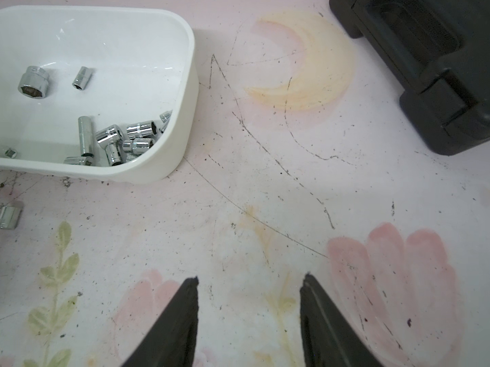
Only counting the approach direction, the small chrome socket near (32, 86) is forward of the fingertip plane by 0.21m.
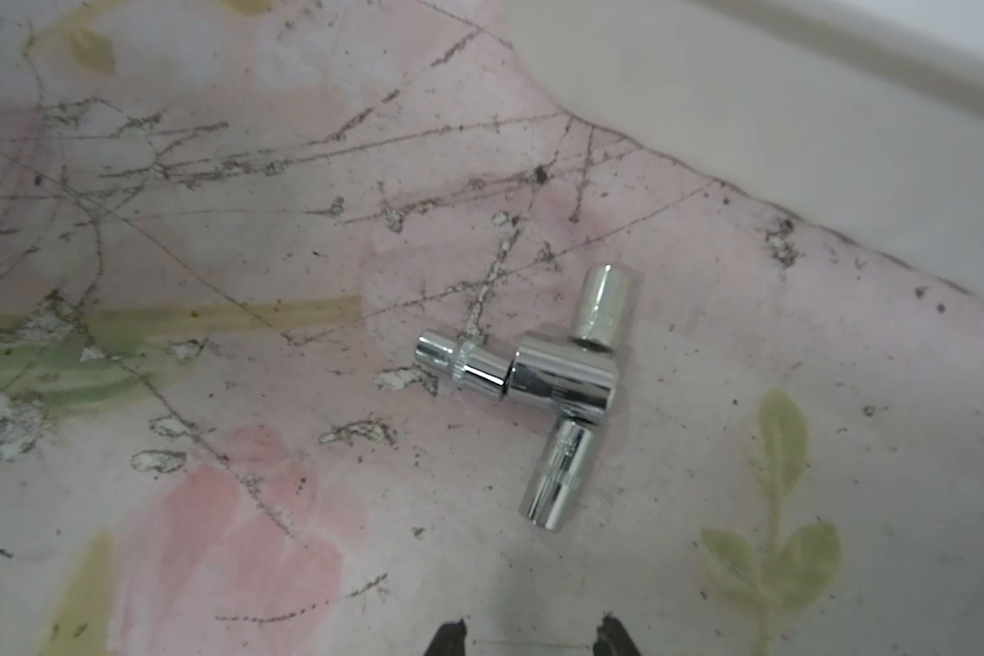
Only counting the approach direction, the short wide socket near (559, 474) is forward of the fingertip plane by 0.03m.
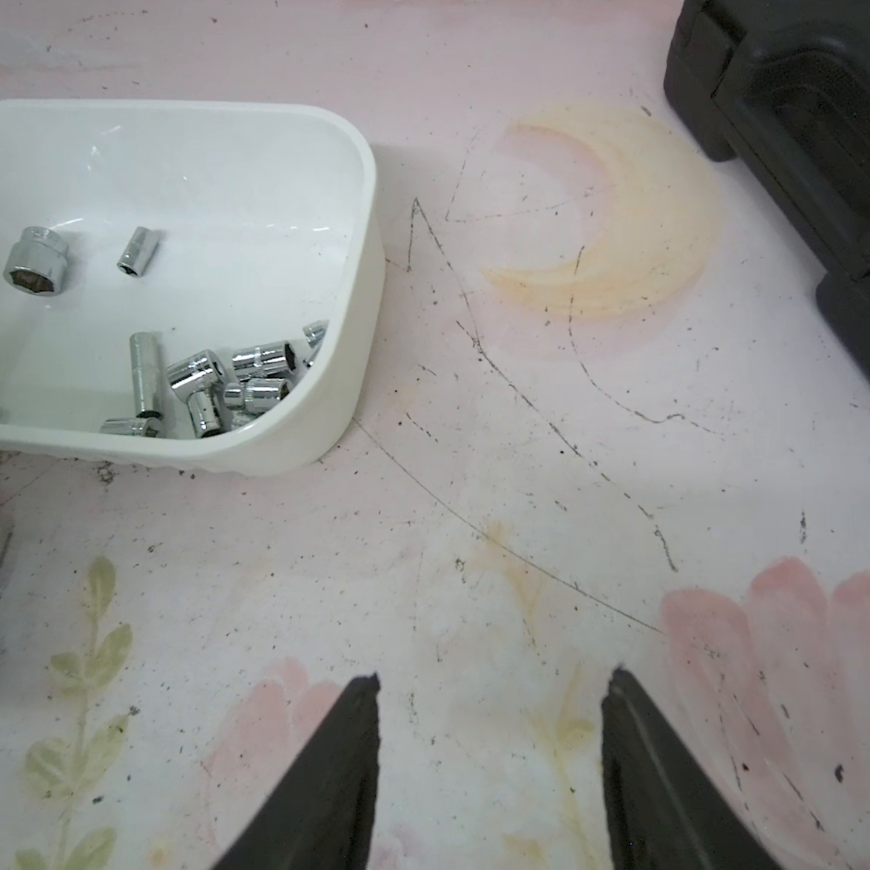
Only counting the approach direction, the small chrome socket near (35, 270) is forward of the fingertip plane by 0.21m.
